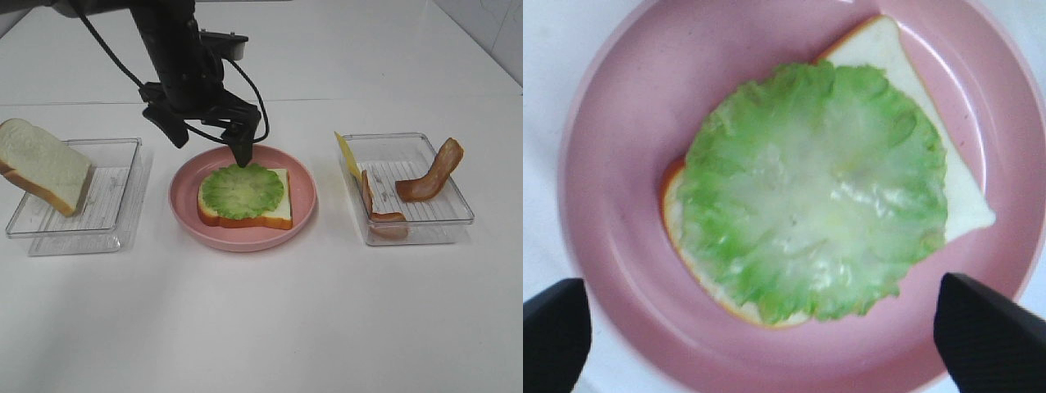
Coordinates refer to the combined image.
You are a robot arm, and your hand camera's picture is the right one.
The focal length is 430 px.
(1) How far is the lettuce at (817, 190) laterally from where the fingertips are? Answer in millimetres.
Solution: Something like 23 millimetres to the right.
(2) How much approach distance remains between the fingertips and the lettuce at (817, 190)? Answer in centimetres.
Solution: 5.8 centimetres ahead.
